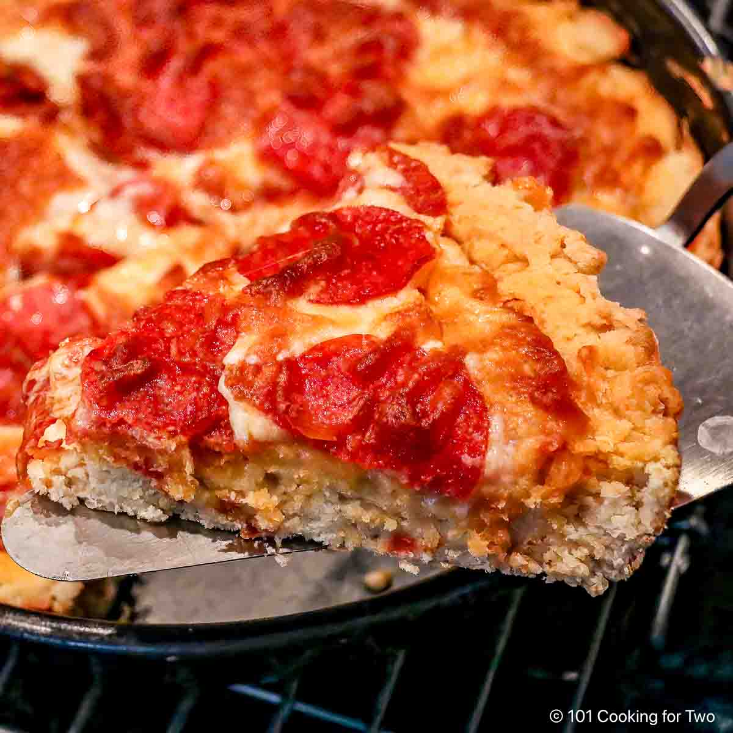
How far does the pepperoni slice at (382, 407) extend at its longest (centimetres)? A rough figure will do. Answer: 4 centimetres end to end.
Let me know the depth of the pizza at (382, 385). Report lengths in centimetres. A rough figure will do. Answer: Depth: 22 centimetres.
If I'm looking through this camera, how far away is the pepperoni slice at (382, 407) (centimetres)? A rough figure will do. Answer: It's 22 centimetres away.
